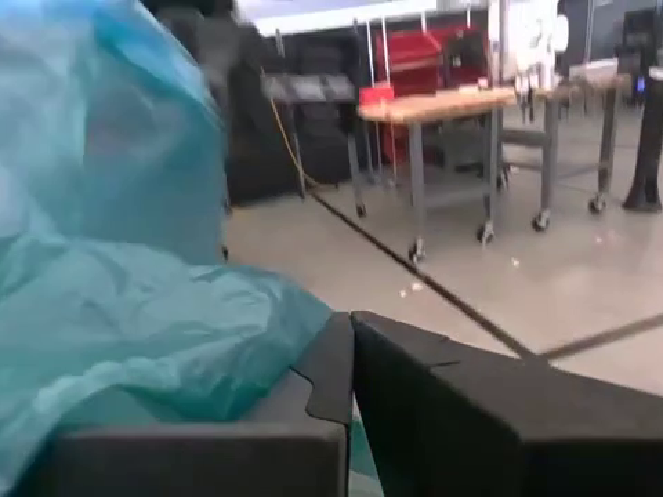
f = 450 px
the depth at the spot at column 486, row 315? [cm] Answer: 243
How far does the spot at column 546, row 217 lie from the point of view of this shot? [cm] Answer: 338
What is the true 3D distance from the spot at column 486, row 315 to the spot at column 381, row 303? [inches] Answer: 23
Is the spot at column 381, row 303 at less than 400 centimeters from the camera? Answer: yes
